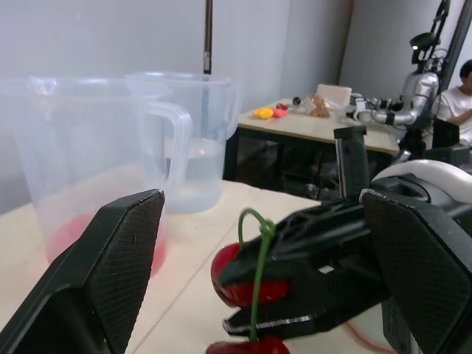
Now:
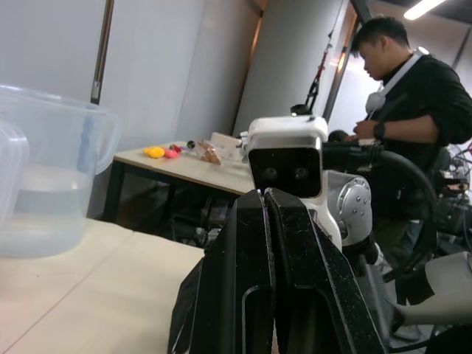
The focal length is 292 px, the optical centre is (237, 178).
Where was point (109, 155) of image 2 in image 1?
[234, 122]
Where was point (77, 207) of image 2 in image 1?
[214, 171]
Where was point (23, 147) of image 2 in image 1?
[189, 122]
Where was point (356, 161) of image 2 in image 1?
moved
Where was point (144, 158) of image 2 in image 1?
[255, 120]
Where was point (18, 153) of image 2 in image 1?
[185, 127]
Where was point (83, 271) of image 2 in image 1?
[228, 223]
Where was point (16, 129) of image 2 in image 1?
[181, 108]
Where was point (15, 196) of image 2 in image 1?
[184, 163]
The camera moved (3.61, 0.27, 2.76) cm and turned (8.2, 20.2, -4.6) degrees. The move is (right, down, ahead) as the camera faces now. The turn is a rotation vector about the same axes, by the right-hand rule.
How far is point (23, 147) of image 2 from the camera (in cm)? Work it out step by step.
Same point in image 1: (189, 122)
Lens distortion: small
With the camera's turn undone = (189, 122) rotated by (-8.2, -20.2, 4.6) degrees = (77, 152)
Parallax in x = 77 - 23 = 54 px
Pixels from centre = 77 - 237 = -160 px
Depth = (focal length * move right - pixels from centre * move ahead) / parallax = (292 * 3.61 - (-160) * 2.76) / 54 = (1054.12 - (-441.6)) / 54 = 1495.72 / 54 = 27.7 cm
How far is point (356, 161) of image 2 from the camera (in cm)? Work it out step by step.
Same point in image 1: it moved, so can't triangulate
Depth ~ 16.4 cm
